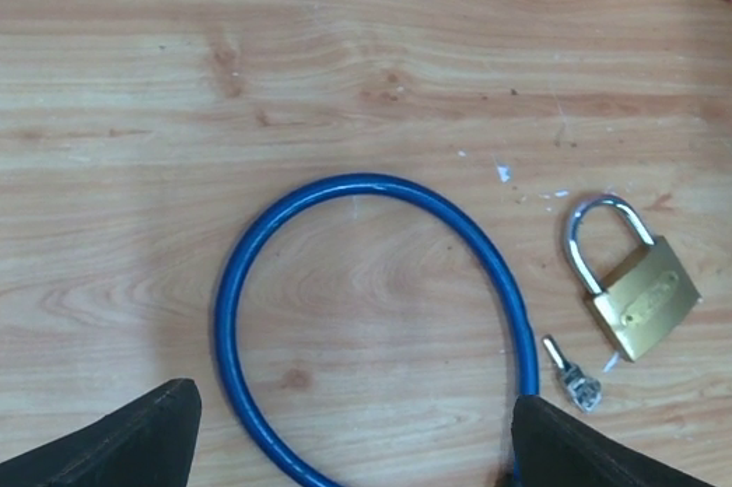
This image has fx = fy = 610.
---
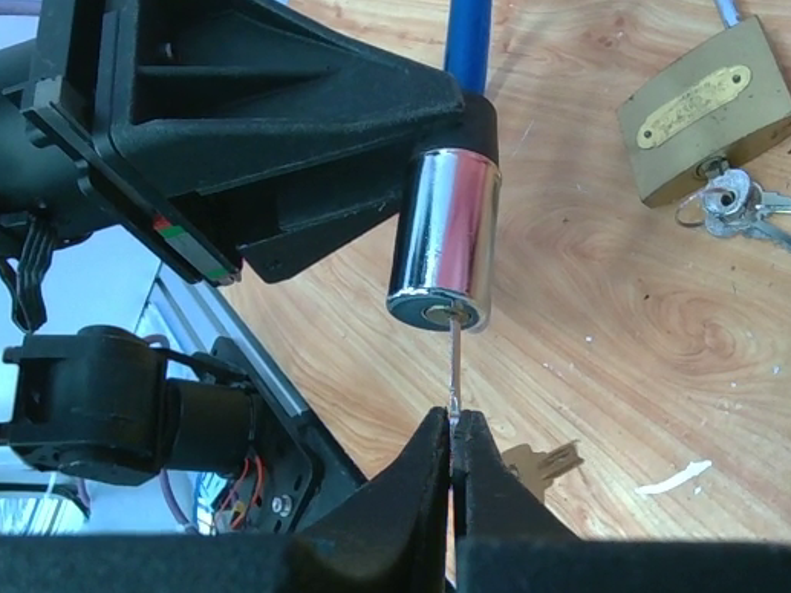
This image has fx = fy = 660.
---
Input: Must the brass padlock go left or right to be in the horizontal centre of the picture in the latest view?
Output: left
